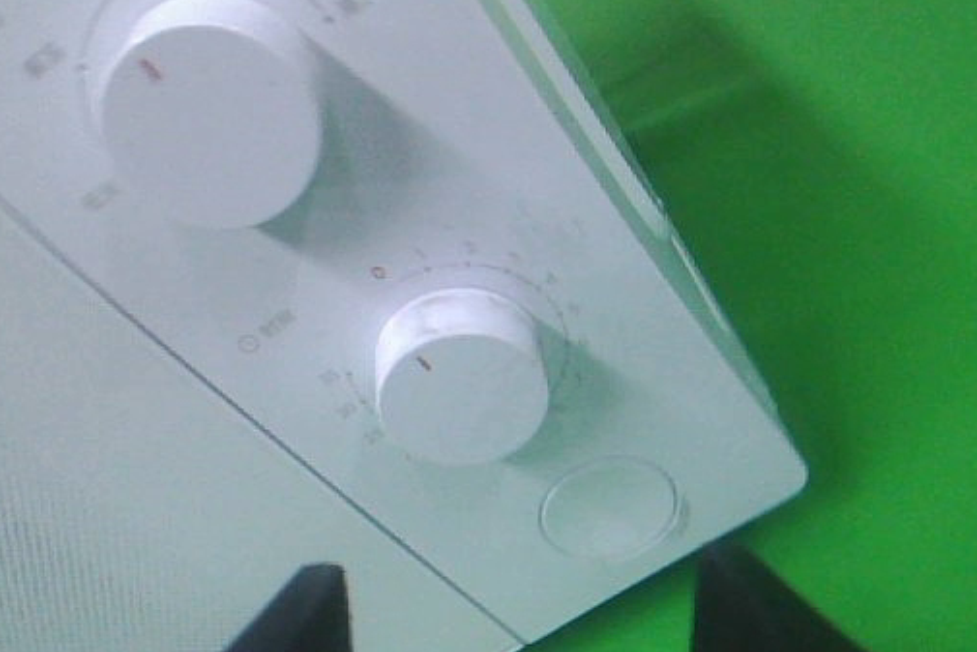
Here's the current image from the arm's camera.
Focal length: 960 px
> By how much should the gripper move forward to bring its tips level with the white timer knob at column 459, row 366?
The white timer knob at column 459, row 366 is 0.082 metres ahead.
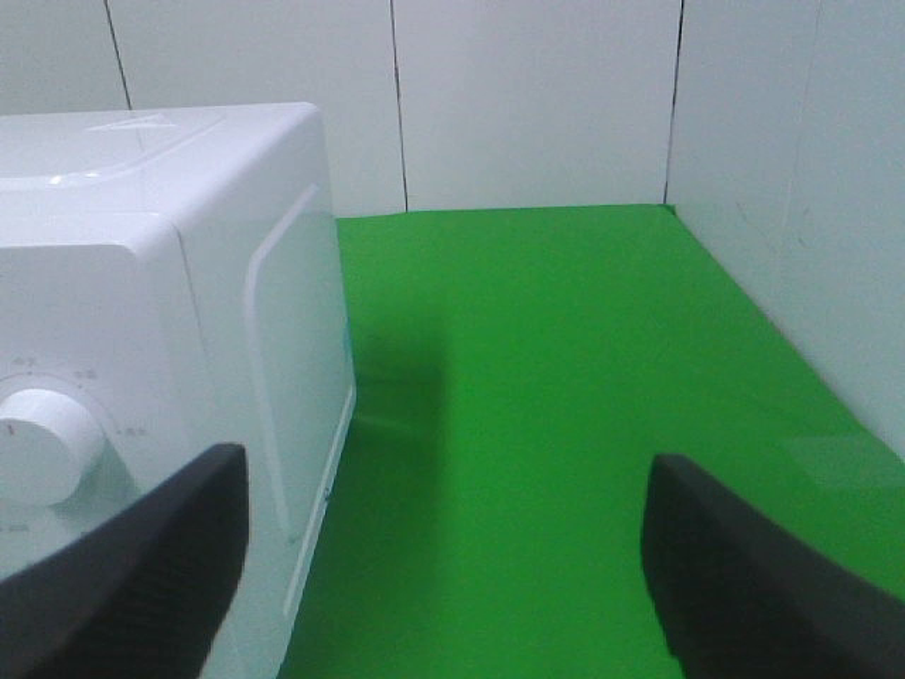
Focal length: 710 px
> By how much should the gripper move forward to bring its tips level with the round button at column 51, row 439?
The round button at column 51, row 439 is 0.103 metres ahead.
